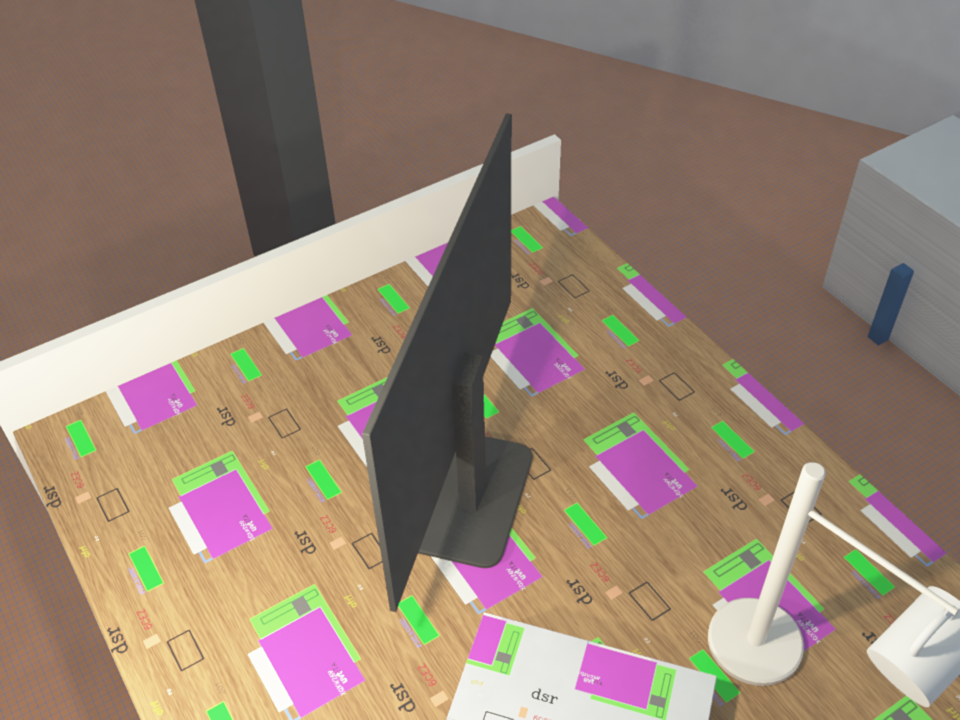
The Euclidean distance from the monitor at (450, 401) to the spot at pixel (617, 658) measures 1.2 feet.
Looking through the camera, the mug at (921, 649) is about 3.6 feet away.
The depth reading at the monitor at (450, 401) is 4.5 feet.
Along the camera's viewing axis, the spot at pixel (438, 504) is 5.1 feet out.
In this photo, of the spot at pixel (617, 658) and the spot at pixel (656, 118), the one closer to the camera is the spot at pixel (617, 658).
